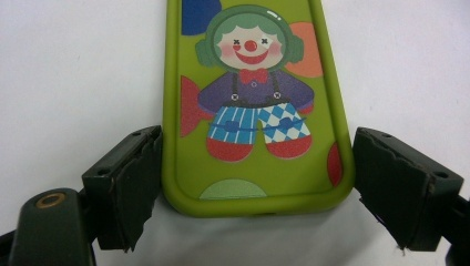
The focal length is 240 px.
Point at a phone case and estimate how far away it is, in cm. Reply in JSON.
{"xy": [258, 160], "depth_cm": 8.8}
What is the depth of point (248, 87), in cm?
9.5
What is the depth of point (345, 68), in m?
0.12
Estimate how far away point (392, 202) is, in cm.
6.9
